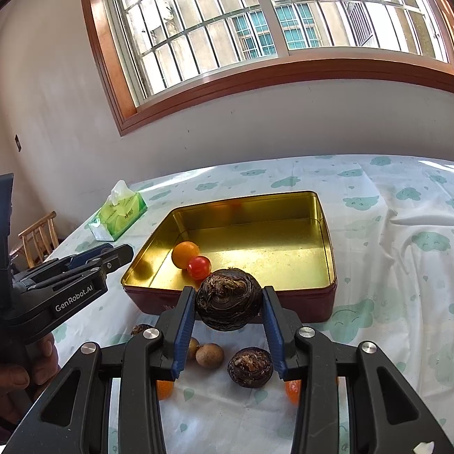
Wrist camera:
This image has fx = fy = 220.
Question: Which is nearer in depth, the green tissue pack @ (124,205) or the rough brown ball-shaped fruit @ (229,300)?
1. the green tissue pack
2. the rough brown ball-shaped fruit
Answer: 2

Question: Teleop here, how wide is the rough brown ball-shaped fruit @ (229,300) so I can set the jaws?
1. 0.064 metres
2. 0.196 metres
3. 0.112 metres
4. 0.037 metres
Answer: 4

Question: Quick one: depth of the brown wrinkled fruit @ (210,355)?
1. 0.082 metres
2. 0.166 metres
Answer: 2

